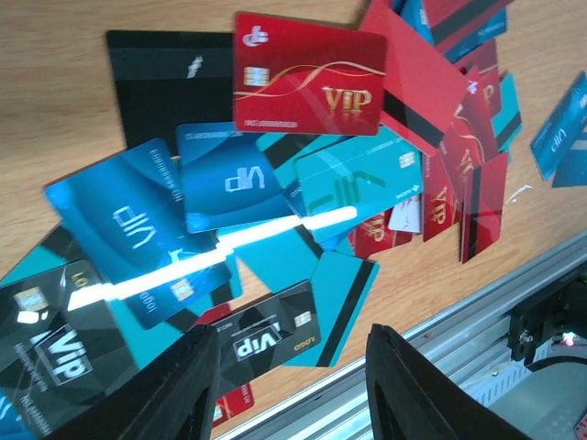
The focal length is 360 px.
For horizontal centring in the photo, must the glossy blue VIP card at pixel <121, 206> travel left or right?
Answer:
Right.
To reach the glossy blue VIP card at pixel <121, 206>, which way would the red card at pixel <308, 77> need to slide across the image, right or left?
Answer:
Left.
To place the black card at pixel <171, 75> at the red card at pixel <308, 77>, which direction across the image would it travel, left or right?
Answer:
Right.
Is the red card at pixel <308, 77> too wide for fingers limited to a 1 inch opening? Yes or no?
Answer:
Yes.
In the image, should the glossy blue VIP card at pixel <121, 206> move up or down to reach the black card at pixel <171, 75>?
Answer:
Up.
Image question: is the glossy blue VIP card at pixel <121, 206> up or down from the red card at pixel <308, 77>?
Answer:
Down.
